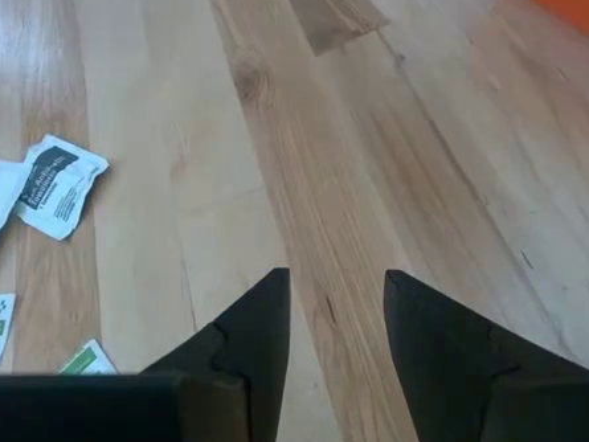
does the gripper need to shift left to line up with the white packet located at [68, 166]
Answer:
yes
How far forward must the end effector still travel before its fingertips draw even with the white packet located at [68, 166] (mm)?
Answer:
128 millimetres
